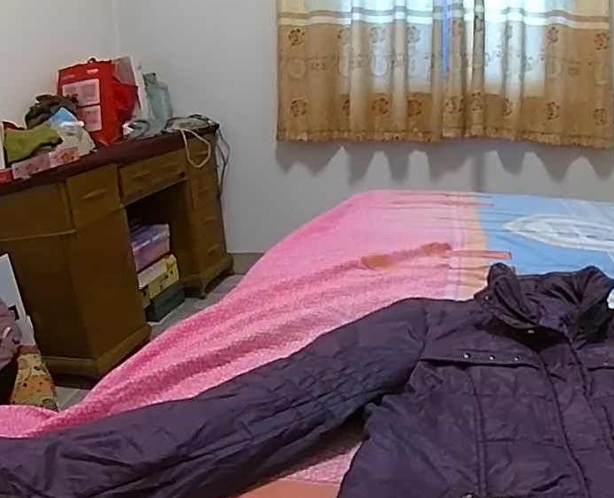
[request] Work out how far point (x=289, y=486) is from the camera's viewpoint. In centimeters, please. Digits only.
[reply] 40.1
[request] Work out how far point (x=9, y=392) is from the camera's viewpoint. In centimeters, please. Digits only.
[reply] 146.7
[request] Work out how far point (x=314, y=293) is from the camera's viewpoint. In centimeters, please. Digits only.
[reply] 74.8
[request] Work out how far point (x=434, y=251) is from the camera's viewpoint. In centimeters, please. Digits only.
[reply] 96.0
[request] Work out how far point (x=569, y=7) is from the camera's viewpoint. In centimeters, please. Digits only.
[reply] 188.2
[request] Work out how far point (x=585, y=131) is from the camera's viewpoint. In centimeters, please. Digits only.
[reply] 197.7
